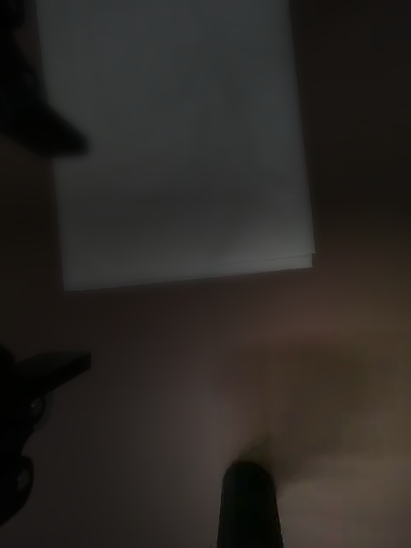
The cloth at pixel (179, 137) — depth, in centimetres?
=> 55.4
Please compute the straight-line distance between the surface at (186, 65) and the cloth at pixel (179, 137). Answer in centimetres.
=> 12.9
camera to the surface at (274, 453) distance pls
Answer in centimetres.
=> 53.9
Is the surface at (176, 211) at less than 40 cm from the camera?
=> No
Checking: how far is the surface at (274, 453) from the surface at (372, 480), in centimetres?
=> 16.2
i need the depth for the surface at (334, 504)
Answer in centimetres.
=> 53.3
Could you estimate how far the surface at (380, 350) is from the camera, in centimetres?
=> 53.6
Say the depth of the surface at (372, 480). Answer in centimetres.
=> 53.1
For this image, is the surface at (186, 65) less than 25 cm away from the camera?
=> No
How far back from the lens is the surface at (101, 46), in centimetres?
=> 56.8
